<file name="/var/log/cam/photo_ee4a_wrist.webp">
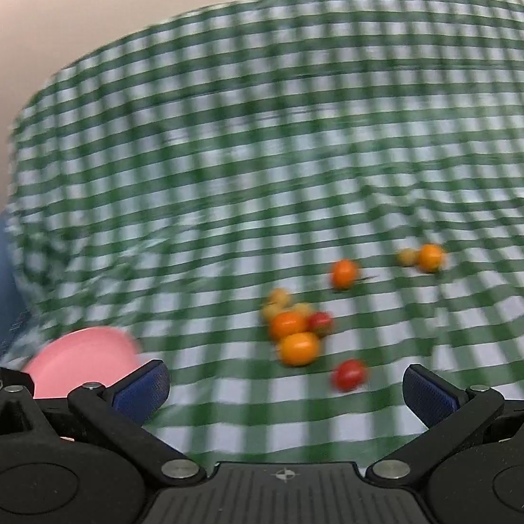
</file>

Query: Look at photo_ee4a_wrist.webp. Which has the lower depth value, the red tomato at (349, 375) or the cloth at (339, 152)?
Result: red tomato
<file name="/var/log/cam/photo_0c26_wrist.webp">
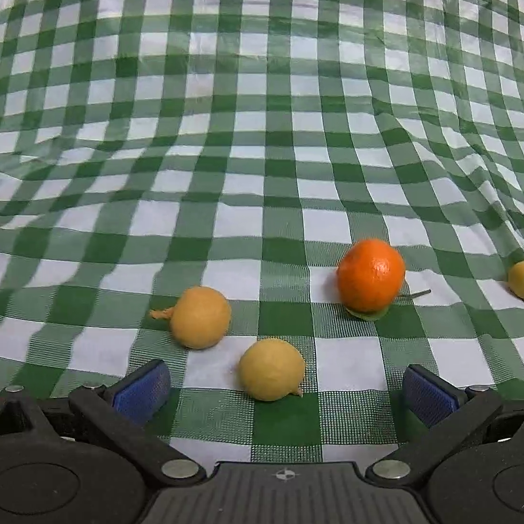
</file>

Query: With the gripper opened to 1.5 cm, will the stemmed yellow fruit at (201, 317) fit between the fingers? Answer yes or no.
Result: No.
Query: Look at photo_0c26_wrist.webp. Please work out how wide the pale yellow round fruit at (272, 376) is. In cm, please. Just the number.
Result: 2.8
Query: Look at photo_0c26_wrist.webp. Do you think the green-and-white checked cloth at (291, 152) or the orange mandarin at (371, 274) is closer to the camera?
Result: orange mandarin
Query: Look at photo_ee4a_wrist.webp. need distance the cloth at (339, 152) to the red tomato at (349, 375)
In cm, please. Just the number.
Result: 47.9
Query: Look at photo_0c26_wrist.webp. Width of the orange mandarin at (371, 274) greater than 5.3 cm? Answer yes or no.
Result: No.
